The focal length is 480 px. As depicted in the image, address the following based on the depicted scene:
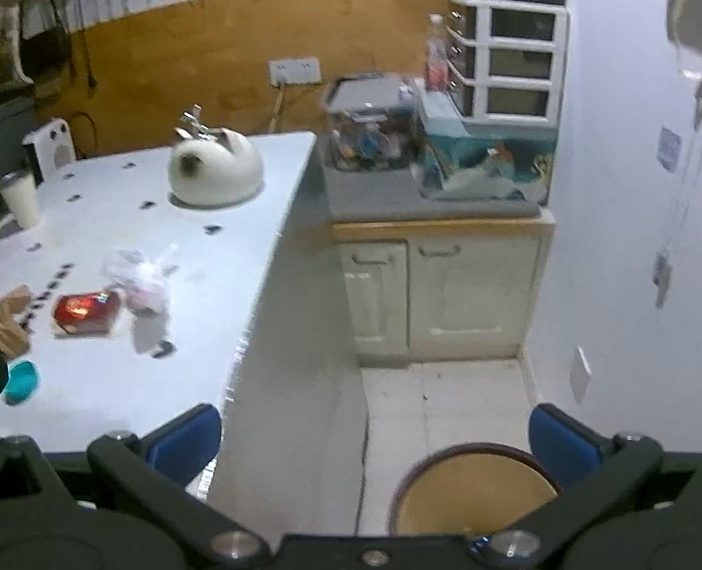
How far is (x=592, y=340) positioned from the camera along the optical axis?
34.71 inches

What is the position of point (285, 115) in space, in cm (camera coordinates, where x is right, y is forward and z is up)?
(-23.3, 158.4, 59.0)

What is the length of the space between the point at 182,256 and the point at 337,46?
1.10 metres

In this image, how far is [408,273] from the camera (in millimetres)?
1243

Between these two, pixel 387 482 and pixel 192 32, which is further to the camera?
pixel 192 32

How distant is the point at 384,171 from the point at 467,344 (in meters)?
0.57

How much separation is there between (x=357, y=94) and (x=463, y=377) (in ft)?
2.96

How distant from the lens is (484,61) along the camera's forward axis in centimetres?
93.4

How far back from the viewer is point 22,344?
0.50 metres

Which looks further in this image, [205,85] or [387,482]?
[205,85]

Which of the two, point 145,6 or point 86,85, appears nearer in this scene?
point 145,6

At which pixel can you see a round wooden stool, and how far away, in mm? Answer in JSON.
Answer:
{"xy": [474, 489], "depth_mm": 663}

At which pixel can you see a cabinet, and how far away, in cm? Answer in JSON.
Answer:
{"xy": [439, 288], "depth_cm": 127.4}

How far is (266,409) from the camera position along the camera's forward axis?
0.54m

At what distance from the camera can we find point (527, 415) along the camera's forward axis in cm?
126.7

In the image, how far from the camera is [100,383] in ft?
1.52

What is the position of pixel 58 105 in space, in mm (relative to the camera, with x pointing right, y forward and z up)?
(-1183, 1551, 716)

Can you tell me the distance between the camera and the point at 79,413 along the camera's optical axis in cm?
42.8

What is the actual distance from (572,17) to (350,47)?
0.80 m
